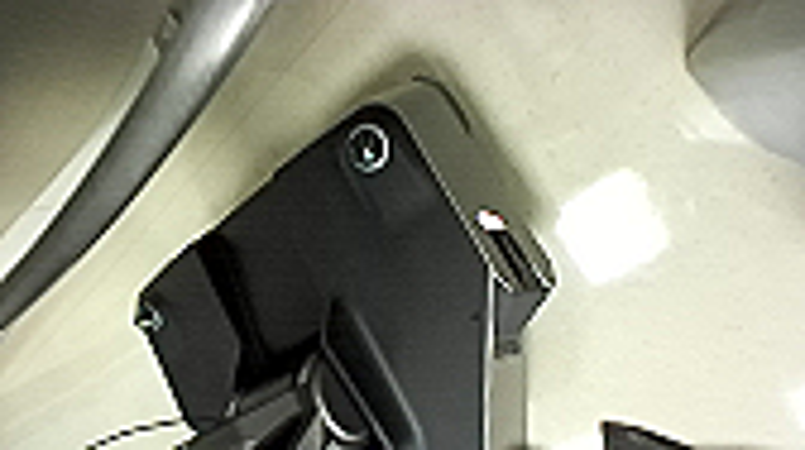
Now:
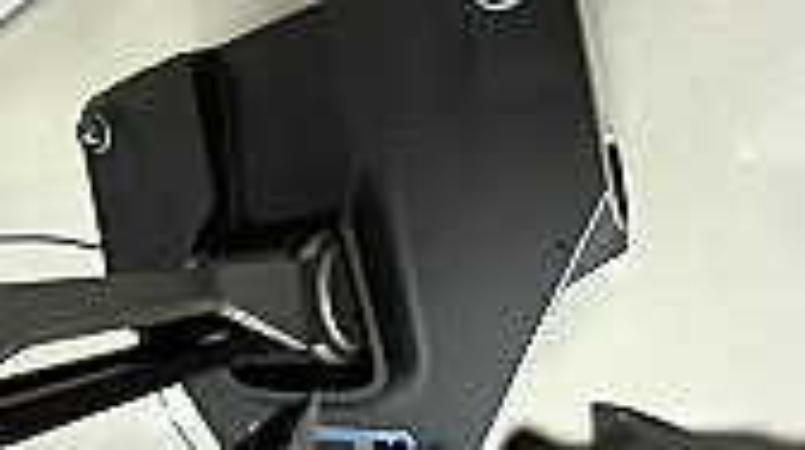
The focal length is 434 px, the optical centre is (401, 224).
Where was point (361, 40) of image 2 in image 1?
[299, 210]
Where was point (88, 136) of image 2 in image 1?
[143, 321]
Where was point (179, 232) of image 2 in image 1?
[225, 375]
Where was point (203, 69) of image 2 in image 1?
[208, 249]
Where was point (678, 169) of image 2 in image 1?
[596, 197]
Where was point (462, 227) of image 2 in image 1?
[406, 323]
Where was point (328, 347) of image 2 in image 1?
[336, 443]
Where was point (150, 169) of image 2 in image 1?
[193, 334]
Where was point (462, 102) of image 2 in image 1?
[377, 236]
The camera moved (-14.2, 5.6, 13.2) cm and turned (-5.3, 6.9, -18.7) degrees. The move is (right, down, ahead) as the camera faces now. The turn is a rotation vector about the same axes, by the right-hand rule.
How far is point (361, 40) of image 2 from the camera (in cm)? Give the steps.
Match in image 1: (299, 210)
Lens distortion: small
Corrected for the turn = (299, 210) rotated by (5.3, -6.9, 18.7) degrees = (259, 127)
Shift in x = 259 − 361 = -102 px
Pixels from centre = 259 − 401 = -142 px
Depth = (focal length × move right − pixels from centre × move ahead) ÷ shift = (434 × (-14.2) − (-142) × 13.2) ÷ (-102) = (-6162.8 − (-1874.4)) ÷ (-102) = -4288.4 ÷ (-102) = 42.0 cm
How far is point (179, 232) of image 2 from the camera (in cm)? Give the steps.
Match in image 1: (225, 375)
Lens distortion: small
Corrected for the turn = (225, 375) rotated by (5.3, -6.9, 18.7) degrees = (131, 265)
Shift in x = 131 − 179 = -48 px
Pixels from centre = 131 − 401 = -270 px
Depth = (focal length × move right − pixels from centre × move ahead) ÷ shift = (434 × (-14.2) − (-270) × 13.2) ÷ (-48) = (-6162.8 − (-3564)) ÷ (-48) = -2598.8 ÷ (-48) = 54.1 cm
